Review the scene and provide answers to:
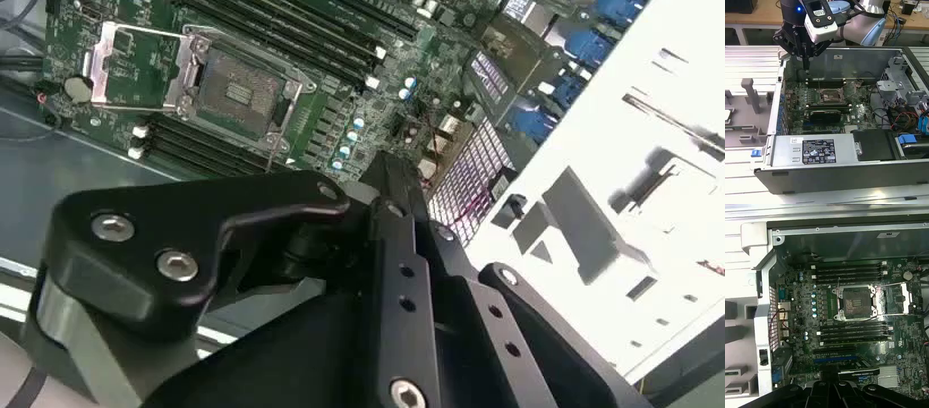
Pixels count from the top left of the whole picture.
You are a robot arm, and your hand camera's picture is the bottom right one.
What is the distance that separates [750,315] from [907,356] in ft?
1.119

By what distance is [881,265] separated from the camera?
0.356 meters

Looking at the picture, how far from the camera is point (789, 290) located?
13.95 inches

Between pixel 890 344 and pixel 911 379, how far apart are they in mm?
88

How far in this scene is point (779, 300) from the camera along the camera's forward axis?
33.9 cm

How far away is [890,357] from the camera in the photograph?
1.187 feet

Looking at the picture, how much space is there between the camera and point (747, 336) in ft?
1.166

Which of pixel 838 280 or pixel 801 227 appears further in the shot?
pixel 838 280

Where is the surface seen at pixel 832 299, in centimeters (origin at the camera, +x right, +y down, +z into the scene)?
(1.1, -1.5, 35.9)

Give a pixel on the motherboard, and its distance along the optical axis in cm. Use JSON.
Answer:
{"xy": [798, 295], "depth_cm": 35.5}

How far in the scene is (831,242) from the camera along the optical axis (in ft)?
0.838

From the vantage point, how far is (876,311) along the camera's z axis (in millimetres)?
359

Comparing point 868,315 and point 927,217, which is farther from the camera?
point 868,315

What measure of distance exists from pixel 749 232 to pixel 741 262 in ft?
0.622

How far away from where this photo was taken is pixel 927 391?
1.187 ft

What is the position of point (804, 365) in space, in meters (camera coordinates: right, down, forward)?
(-0.048, 0.125, 0.347)

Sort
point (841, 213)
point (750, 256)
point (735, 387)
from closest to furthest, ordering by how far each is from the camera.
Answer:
point (750, 256) < point (735, 387) < point (841, 213)

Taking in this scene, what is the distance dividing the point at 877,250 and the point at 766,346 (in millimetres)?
259
